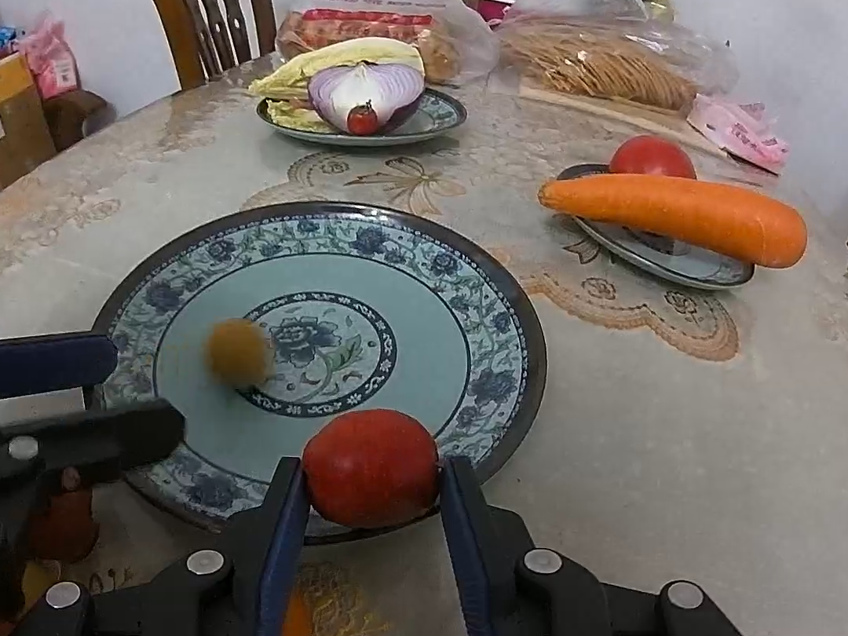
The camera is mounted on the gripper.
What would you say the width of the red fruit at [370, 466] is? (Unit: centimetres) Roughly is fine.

3 centimetres

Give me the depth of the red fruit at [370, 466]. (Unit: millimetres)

106 millimetres

